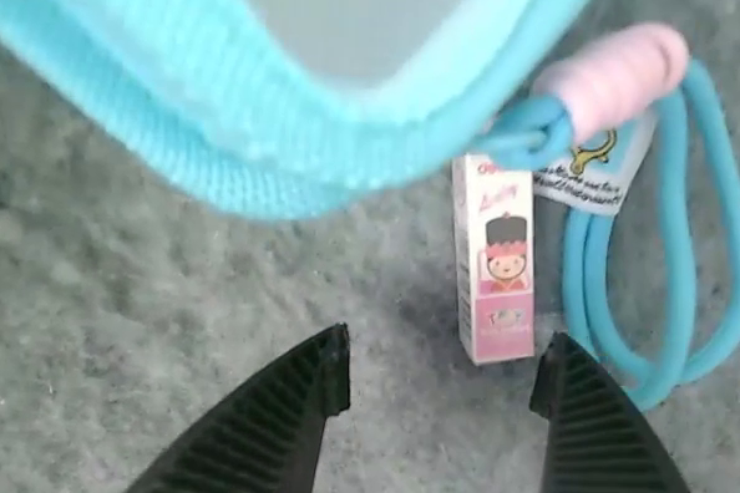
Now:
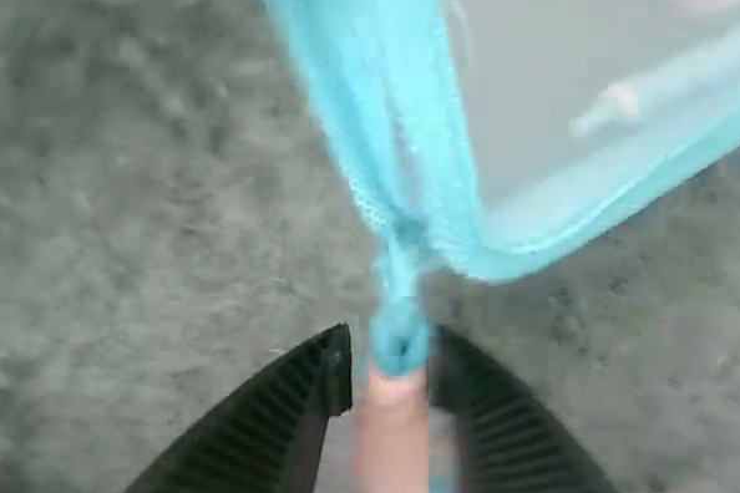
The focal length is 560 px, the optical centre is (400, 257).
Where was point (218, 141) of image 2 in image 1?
[123, 292]
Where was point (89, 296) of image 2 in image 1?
[26, 488]
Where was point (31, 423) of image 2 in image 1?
out of view
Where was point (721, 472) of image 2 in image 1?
out of view
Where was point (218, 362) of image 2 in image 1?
out of view
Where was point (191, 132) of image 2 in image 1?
[91, 289]
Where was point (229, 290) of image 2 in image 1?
hidden
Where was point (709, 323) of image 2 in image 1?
out of view
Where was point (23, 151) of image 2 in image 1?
out of view
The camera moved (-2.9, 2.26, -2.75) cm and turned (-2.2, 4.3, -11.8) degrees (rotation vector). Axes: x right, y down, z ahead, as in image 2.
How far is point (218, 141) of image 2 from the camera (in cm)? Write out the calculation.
In image 1: (123, 292)
Lens distortion: small
Without the rotation = (123, 292) rotated by (2.2, -4.3, 11.8) degrees = (70, 207)
Disparity in x = 70 - 218 = -148 px
Pixels from centre = 70 - 400 = -330 px
Depth = (focal length · move right - pixels from centre · move ahead) / disparity = (560 · (-2.9) - (-330) · (-2.75)) / (-148) = (-1624 - 907.5) / (-148) = -2531.5 / (-148) = 17.1 cm
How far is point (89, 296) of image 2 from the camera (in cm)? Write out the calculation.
In image 1: (26, 488)
Lens distortion: small
Without the rotation = (26, 488) rotated by (2.2, -4.3, 11.8) degrees = (-73, 387)
Disparity in x = -73 - 89 = -162 px
Pixels from centre = -73 - 400 = -473 px
Depth = (focal length · move right - pixels from centre · move ahead) / disparity = (560 · (-2.9) - (-473) · (-2.75)) / (-162) = (-1624 - 1300.75) / (-162) = -2924.75 / (-162) = 18.1 cm
